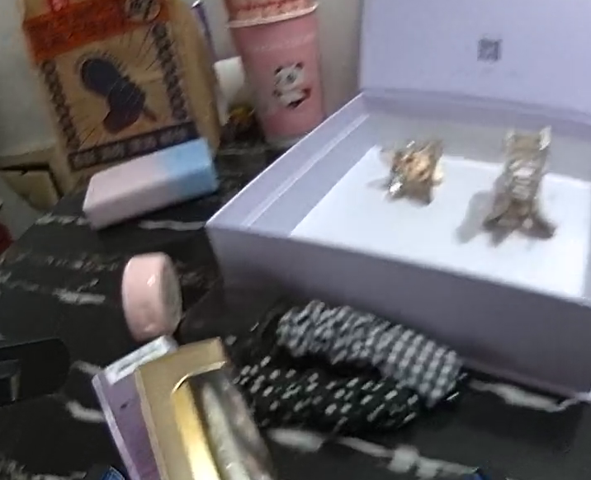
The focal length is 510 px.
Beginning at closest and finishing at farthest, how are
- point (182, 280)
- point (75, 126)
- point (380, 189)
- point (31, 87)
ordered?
point (182, 280)
point (380, 189)
point (75, 126)
point (31, 87)

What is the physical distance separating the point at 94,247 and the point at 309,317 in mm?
244

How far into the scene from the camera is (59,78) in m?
0.44

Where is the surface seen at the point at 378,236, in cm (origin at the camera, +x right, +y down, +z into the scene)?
(5.7, -0.3, 34.8)

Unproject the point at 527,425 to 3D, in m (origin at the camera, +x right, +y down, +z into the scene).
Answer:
(0.111, 0.084, 0.210)

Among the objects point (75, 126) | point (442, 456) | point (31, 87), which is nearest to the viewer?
point (442, 456)

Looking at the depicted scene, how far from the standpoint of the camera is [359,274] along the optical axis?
0.25 meters

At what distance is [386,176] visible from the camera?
0.42 meters

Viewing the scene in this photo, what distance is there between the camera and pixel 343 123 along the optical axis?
0.42 meters

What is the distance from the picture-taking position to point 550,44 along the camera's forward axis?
346mm

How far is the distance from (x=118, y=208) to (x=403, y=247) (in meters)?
0.25

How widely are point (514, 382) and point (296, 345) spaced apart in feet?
0.37

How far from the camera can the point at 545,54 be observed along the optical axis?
0.35 meters

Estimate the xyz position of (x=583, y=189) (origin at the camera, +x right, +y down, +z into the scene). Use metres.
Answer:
(0.230, -0.050, 0.363)

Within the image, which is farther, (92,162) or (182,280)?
(92,162)

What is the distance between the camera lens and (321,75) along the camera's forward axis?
492 mm

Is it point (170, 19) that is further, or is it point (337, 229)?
point (170, 19)

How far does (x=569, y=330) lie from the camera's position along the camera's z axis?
20.1 cm

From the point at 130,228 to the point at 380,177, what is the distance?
21.8cm

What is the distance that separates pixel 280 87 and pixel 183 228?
164mm

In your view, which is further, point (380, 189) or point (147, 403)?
point (380, 189)

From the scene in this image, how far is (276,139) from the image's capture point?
0.51 metres

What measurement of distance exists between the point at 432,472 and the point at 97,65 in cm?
44.0
